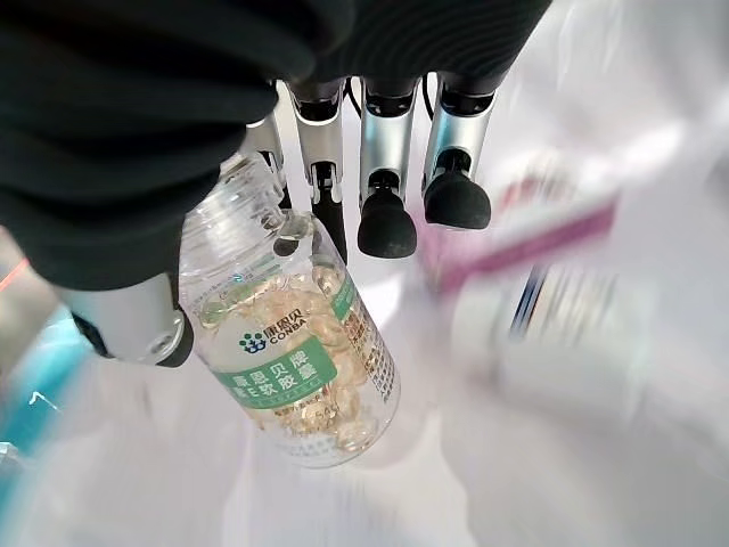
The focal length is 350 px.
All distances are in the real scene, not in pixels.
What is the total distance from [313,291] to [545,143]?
208 mm

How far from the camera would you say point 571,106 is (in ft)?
0.703

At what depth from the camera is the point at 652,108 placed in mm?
211

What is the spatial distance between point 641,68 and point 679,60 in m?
0.021

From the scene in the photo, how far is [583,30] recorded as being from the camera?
7.81 inches

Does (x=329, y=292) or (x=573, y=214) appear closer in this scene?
(x=329, y=292)

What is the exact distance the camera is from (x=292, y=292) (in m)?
0.082

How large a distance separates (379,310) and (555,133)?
157 millimetres

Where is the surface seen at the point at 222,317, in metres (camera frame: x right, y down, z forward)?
(-0.031, 0.009, 0.079)

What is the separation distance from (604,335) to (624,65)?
176 millimetres

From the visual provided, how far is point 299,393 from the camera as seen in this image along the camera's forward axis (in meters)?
0.089

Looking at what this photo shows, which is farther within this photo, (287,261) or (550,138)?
(550,138)

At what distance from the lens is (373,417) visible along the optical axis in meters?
0.105

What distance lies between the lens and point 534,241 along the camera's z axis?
190mm

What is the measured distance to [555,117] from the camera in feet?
0.712

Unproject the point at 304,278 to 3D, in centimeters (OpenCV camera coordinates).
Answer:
(-1.3, 0.1, 8.3)

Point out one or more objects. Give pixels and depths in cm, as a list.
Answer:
- bottle (302, 364): 8.6 cm
